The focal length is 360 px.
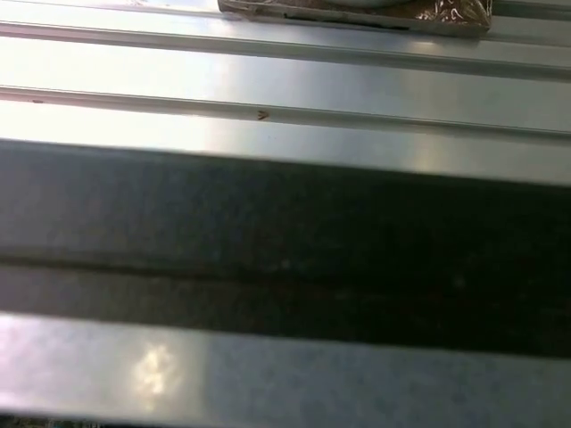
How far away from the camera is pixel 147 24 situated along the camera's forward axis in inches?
8.35

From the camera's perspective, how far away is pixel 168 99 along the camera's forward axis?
20.8 centimetres

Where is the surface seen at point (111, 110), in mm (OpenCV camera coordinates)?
(-102, -64, 210)

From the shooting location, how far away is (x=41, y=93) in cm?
20.9

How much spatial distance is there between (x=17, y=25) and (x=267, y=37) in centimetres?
15.1

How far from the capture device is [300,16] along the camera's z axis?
0.21 m

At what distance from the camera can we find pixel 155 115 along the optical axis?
0.686 feet

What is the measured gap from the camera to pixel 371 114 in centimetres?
20.7

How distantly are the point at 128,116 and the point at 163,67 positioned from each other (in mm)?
36

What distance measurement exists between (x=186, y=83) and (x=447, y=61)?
0.16 m

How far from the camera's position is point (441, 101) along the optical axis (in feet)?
0.69

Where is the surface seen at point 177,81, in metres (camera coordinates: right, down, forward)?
(-0.063, -0.081, 0.210)

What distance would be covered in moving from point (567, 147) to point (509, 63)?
6.0 centimetres

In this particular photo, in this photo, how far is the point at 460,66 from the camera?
0.21 metres

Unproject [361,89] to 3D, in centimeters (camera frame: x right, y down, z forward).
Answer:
(4.7, -7.6, 21.0)

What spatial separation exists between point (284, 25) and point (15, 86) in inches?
6.42

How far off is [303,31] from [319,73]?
0.03m

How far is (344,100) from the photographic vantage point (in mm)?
209
